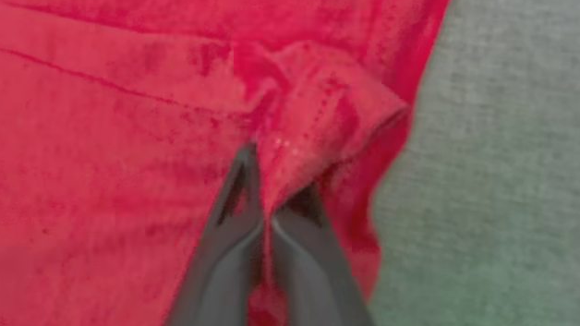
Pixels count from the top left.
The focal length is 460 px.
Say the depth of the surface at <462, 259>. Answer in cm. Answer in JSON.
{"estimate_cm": 9.6}
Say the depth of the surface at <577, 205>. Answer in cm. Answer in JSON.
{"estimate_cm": 9.5}
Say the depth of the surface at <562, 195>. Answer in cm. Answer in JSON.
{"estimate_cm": 9.5}
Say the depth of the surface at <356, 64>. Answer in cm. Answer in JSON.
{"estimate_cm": 9.5}
